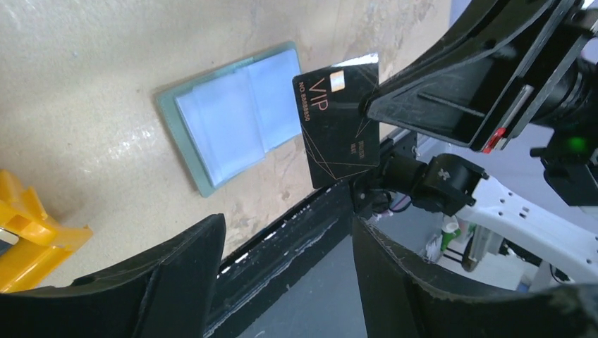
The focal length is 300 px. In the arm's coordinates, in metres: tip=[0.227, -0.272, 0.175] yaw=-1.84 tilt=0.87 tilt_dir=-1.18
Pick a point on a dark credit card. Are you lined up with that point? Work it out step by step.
Dark credit card: pixel (341, 134)
Where the gripper would land if it went straight down: (160, 150)
Offset right in the picture ~ 0.063 m
Offset up in the picture ~ 0.030 m
Picture right, in the arm's axes = (cos(yaw), sin(yaw)) = (cos(-1.84), sin(-1.84)) = (-0.266, -0.964)
Picture up, in the arm's axes = (-sin(yaw), cos(yaw)) = (0.964, -0.266)
Move = offset right * picture right + offset up * picture up = 0.063 * (-0.266, -0.964) + 0.030 * (0.964, -0.266) = (0.012, -0.069) m
Goal = tip + move = (0.227, -0.272) + (0.012, -0.069) = (0.239, -0.341) m
Distance to move = sqrt(0.012**2 + (-0.069)**2) = 0.070 m
Lined up (within 0.02 m)? 0.070 >= 0.02, so no
